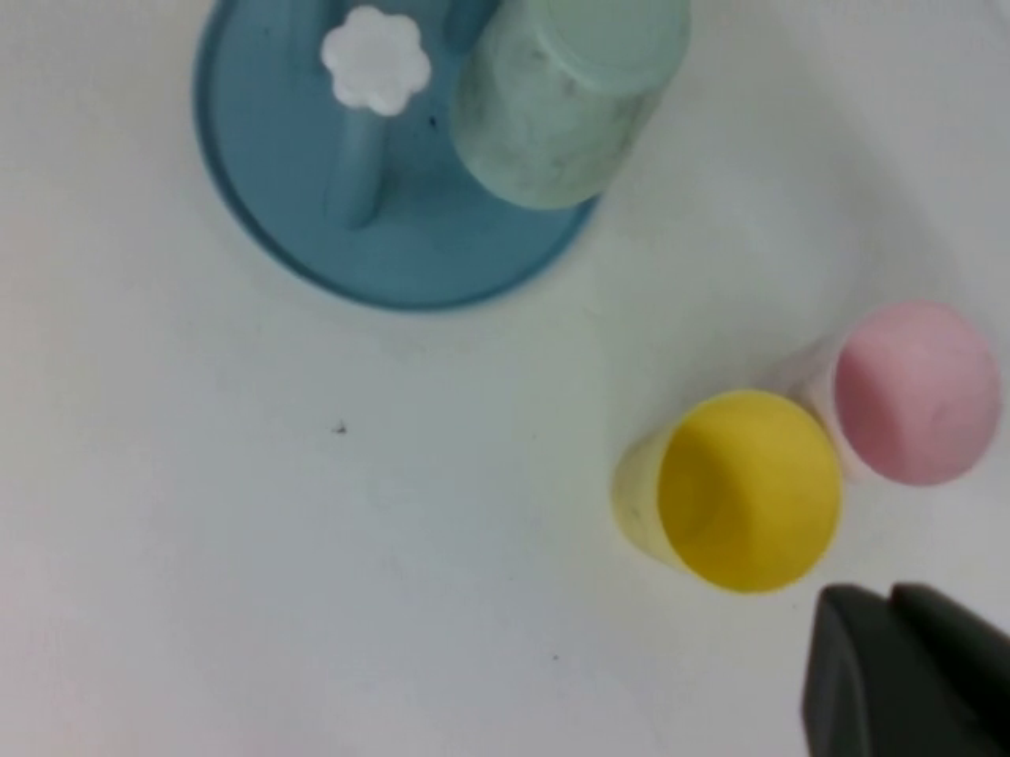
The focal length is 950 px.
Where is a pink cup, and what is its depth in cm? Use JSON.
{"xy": [903, 390], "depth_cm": 42.1}
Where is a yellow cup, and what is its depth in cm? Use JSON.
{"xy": [728, 495], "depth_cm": 42.9}
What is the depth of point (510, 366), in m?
0.43
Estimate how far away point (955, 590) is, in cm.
46.7
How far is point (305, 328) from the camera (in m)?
0.41
